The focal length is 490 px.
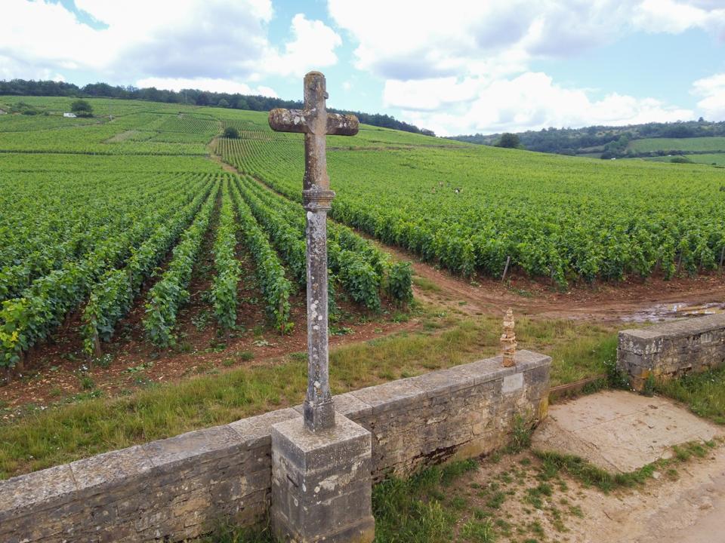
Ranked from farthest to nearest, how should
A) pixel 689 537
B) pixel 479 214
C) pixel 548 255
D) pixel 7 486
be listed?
pixel 479 214, pixel 548 255, pixel 689 537, pixel 7 486

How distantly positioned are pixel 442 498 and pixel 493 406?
4.97 ft

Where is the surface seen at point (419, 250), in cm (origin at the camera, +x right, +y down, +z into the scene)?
(248, -93, 2112)

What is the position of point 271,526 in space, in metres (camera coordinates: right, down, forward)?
(-0.94, 2.63, 5.01)

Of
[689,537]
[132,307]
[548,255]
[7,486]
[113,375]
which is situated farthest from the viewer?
[548,255]

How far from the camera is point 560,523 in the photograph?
5.41 meters

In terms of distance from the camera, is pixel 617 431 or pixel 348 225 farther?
pixel 348 225

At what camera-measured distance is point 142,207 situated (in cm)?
2603

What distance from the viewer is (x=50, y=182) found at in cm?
4225

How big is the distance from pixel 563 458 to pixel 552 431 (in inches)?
23.2

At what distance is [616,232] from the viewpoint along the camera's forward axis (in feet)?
67.1

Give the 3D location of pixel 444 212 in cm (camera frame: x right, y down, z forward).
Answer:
(442, -319, 2622)

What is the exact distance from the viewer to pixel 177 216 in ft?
78.0

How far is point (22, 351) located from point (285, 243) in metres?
9.78

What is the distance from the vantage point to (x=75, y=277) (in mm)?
11062

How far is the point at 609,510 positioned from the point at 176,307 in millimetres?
9530

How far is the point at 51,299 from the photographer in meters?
10.3

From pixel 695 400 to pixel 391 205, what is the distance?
22.8 meters

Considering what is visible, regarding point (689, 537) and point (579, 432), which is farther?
point (579, 432)

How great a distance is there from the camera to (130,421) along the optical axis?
6.68m

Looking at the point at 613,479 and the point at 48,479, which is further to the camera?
the point at 613,479

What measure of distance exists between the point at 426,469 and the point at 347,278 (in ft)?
28.0

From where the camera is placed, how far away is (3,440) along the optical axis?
20.6ft
